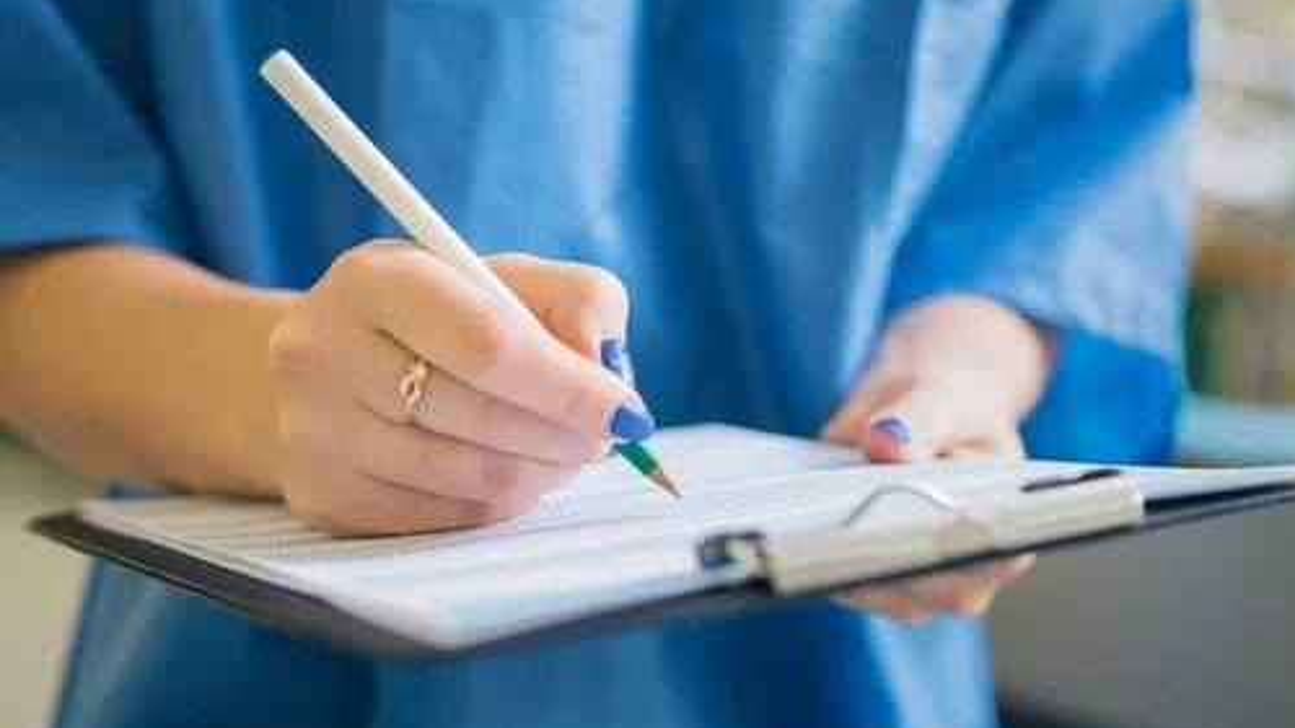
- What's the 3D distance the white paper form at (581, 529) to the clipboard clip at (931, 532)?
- 4.3 inches
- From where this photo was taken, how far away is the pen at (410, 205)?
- 25.4 inches
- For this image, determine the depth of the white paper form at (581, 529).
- 26.5 inches
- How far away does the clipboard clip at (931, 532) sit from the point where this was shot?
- 24.0 inches
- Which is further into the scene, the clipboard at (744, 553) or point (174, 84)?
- point (174, 84)
